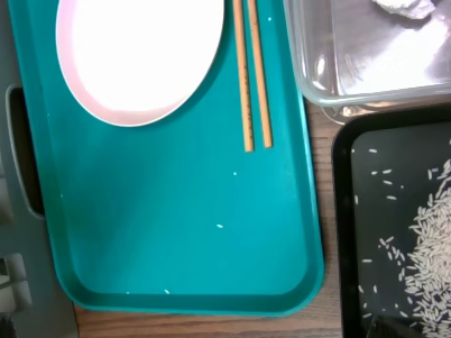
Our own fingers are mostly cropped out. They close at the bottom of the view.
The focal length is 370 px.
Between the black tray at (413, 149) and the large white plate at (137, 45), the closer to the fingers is the black tray.
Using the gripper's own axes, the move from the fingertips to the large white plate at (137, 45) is 0.053 m to the left, 0.062 m up and 0.313 m forward.
